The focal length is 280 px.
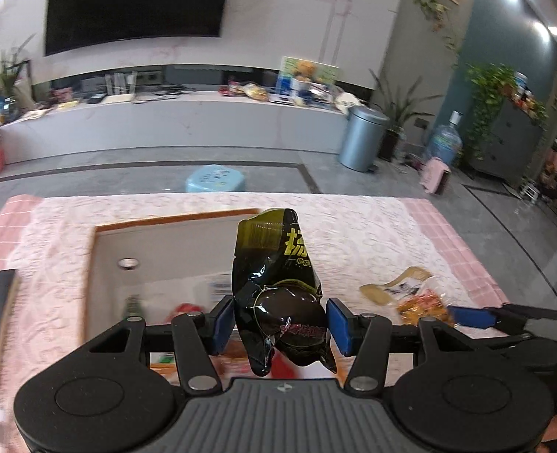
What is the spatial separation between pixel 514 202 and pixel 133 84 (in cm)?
369.8

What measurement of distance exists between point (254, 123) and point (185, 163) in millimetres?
497

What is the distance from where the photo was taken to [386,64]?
175.7 centimetres

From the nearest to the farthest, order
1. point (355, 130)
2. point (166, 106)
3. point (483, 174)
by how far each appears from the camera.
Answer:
point (166, 106), point (355, 130), point (483, 174)

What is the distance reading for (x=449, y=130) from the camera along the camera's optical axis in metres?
2.039

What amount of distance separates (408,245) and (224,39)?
164.3cm

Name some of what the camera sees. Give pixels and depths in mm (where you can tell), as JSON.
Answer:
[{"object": "long white counter", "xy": [172, 120], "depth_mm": 1491}, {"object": "blue stool", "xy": [215, 178], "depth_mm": 1105}, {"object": "dark wall screen", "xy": [135, 21]}, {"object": "grey bin", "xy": [362, 137], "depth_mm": 1638}, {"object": "shallow wooden-rimmed box", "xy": [165, 257], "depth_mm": 345}, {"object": "crumpled black-and-yellow snack packet", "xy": [277, 290], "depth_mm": 142}]

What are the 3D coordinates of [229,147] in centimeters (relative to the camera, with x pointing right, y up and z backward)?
(-31.8, 51.0, -169.9)

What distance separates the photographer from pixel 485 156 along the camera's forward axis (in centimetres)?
217.5

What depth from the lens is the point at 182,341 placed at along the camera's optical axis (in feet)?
0.259

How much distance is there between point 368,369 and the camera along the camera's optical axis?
2.51 inches

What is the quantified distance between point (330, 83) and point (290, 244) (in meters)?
1.960

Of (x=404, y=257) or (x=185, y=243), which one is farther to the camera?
(x=404, y=257)

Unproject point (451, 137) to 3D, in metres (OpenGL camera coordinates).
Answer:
(1.542, 0.821, -2.024)

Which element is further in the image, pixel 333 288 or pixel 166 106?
pixel 166 106

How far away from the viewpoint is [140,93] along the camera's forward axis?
1.451 meters

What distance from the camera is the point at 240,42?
1477 millimetres

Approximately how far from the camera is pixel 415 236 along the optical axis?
582mm
